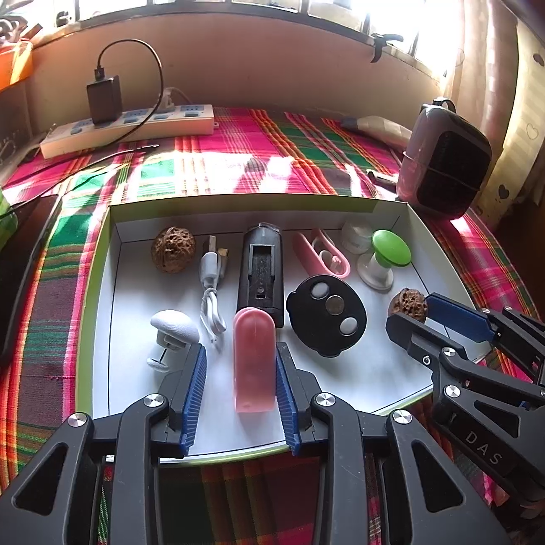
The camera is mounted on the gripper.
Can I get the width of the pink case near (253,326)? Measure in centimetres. 1.8 cm
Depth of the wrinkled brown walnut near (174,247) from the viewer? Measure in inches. 5.9 in
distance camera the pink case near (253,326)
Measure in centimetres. 10.9 cm
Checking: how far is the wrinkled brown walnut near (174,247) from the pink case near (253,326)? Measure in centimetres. 7.2 cm
